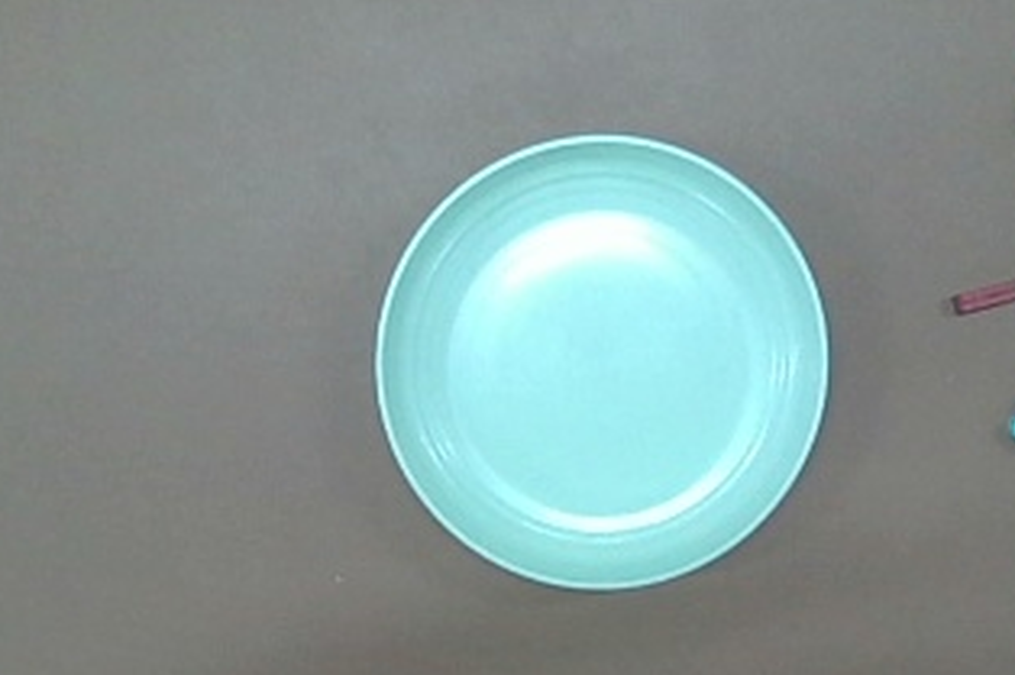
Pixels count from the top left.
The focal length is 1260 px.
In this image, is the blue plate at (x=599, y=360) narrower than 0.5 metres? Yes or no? yes
